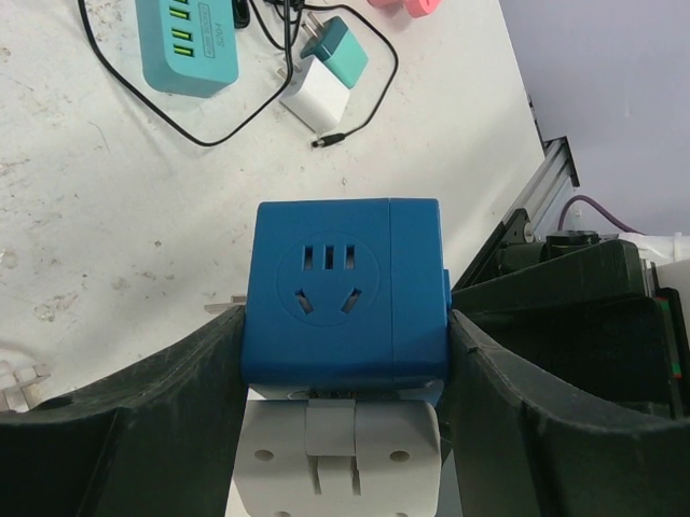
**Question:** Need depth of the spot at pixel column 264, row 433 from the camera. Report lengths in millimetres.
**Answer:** about 137 mm

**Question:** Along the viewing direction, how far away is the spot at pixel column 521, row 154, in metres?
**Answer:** about 0.660 m

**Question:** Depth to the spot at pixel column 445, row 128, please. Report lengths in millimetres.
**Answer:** about 524 mm

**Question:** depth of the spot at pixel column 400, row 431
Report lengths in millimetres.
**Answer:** about 131 mm

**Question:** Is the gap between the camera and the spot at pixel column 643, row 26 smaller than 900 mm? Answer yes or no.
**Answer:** yes

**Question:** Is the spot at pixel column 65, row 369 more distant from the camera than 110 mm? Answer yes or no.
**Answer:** yes

